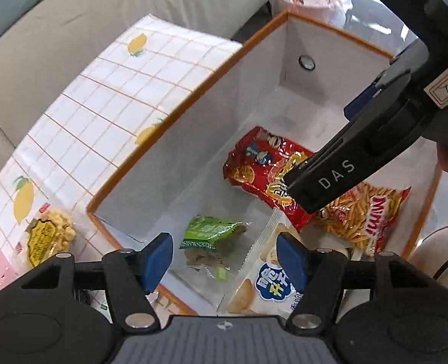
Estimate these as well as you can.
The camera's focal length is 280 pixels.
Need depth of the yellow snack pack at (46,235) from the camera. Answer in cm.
About 27.7 cm
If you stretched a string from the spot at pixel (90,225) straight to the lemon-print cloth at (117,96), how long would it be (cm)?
About 21.0 cm
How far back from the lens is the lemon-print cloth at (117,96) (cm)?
About 41.2 cm
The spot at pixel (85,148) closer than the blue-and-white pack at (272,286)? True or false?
False
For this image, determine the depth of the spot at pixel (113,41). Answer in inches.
About 19.4 in
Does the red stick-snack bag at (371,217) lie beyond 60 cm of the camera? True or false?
False
